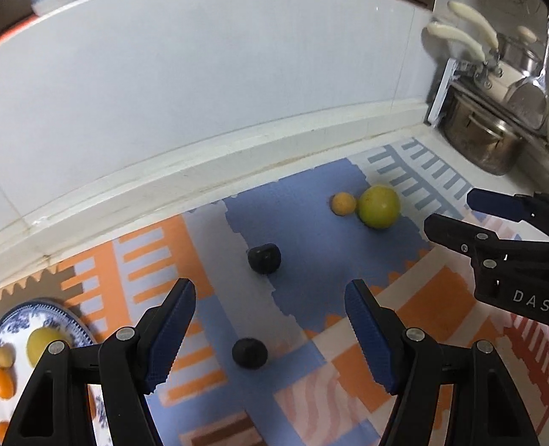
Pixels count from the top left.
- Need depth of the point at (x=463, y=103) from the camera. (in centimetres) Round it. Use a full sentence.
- The distance from the camera to the point at (x=463, y=103) comes out to 36 cm.
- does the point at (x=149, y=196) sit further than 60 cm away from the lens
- No.
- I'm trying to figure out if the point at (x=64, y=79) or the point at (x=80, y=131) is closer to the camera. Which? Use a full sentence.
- Between the point at (x=64, y=79) and the point at (x=80, y=131), the one that comes first in depth is the point at (x=64, y=79).
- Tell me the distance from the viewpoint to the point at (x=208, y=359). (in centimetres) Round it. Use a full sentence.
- The point at (x=208, y=359) is at a depth of 19 cm.
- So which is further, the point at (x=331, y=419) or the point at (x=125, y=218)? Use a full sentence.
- Between the point at (x=331, y=419) and the point at (x=125, y=218), the more distant from the lens is the point at (x=125, y=218).
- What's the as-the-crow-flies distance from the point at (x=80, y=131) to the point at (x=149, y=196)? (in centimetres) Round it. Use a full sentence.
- The straight-line distance between the point at (x=80, y=131) and the point at (x=149, y=196) is 11 cm.
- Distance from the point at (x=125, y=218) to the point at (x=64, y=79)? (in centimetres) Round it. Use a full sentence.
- Measured point to point, the point at (x=64, y=79) and the point at (x=125, y=218) are 17 cm apart.
